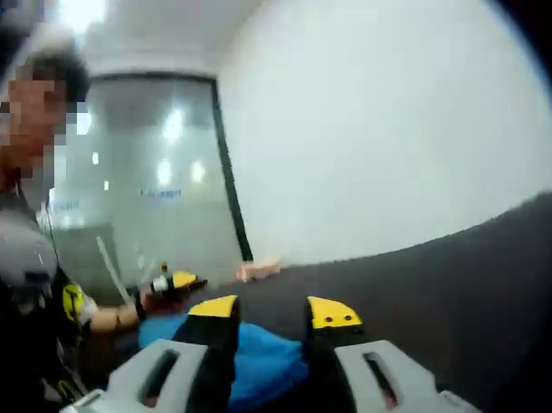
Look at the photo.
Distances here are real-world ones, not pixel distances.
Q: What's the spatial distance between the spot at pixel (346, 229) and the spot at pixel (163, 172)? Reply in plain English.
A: Roughly 1022 mm in a straight line.
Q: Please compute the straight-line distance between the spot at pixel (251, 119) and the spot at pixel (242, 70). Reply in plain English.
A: ~431 mm
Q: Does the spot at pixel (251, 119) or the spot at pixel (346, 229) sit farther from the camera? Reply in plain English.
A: I'd go with the spot at pixel (251, 119).
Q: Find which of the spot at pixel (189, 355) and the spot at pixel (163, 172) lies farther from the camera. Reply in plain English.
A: The spot at pixel (163, 172) is more distant.
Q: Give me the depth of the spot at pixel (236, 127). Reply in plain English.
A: The camera is 1123 mm from the spot at pixel (236, 127).
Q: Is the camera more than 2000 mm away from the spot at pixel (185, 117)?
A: no
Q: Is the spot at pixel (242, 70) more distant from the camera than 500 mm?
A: yes
